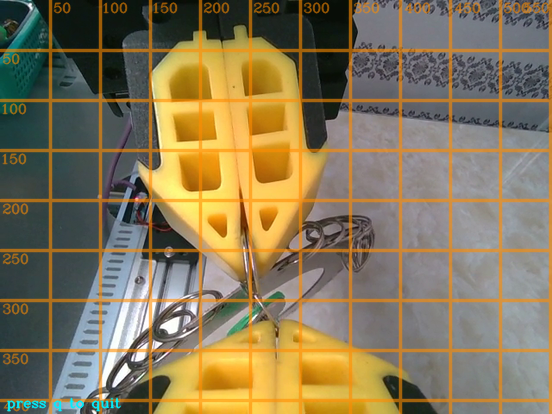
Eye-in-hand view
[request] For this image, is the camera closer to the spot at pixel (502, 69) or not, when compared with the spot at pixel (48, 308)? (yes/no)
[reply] No.
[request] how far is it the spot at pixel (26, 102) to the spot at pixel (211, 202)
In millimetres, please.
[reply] 661
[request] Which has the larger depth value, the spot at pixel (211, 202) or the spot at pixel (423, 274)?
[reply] spot at pixel (423, 274)
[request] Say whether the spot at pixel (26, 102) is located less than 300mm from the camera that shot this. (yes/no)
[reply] No.
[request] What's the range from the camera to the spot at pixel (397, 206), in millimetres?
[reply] 531
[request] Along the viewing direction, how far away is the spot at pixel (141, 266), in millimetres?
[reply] 425
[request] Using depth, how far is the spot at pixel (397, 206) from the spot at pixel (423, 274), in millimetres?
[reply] 117
